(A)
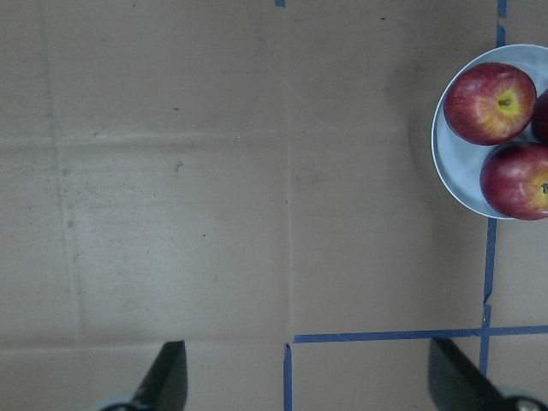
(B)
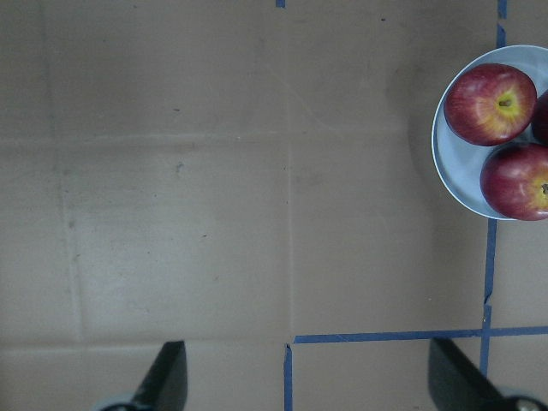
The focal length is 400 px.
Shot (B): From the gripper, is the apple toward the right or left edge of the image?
Right
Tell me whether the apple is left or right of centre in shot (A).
Right
